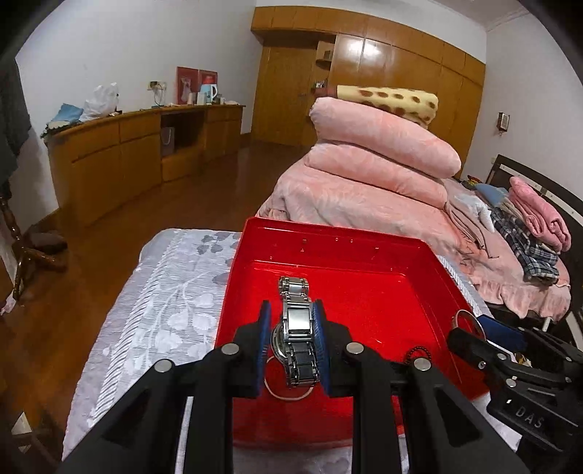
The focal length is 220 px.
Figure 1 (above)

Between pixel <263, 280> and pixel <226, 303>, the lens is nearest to pixel <226, 303>.
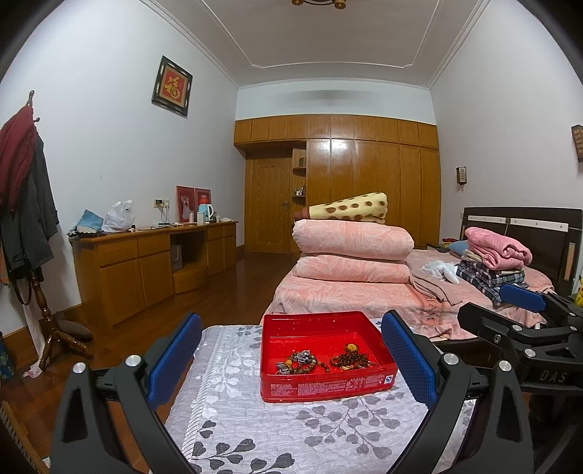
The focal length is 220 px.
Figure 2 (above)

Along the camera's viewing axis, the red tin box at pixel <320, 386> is 312 millimetres out.
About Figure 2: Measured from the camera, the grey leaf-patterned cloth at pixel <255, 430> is 249 millimetres away.
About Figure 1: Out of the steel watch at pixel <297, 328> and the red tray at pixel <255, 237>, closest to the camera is the steel watch.
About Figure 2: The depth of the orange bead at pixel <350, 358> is 418 millimetres.
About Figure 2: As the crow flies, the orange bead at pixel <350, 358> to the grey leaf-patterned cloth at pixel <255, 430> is 248 millimetres.
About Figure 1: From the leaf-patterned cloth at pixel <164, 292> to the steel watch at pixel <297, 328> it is 191 millimetres.
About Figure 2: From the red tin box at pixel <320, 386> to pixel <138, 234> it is 1620 millimetres.
